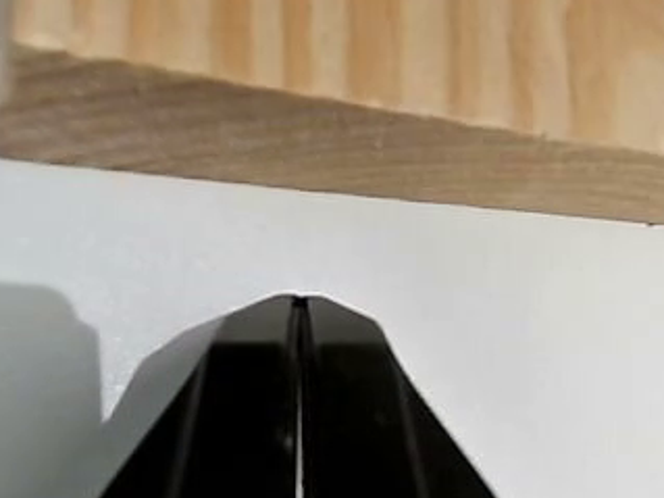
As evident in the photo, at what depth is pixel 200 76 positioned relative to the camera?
0.083 metres

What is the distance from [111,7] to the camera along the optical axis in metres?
0.080

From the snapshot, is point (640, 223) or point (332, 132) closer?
point (332, 132)

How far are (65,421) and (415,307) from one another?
63 mm

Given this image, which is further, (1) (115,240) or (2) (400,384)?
(1) (115,240)

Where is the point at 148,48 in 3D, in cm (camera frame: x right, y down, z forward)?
(-2.3, -2.5, 8.0)

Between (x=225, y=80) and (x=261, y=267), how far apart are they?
0.035m

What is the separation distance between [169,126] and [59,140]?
16mm

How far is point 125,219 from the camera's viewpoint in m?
0.100

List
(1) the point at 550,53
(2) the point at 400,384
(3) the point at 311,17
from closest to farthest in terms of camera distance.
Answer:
(2) the point at 400,384, (3) the point at 311,17, (1) the point at 550,53

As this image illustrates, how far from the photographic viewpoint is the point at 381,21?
9.9 cm

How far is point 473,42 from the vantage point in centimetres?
10.7

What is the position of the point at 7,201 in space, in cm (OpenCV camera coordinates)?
(-4.9, -0.7, 9.3)

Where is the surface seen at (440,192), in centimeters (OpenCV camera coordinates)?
(2.1, -1.1, 12.4)

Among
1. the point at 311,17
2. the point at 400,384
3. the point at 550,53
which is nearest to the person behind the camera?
the point at 400,384

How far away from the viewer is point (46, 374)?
8.8cm

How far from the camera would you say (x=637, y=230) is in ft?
0.499

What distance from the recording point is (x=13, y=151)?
93 millimetres

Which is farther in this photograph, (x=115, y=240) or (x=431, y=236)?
(x=431, y=236)

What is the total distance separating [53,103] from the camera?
0.276 feet

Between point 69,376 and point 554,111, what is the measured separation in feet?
0.293

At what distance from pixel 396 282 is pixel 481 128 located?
0.105ft

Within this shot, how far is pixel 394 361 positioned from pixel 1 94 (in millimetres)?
62
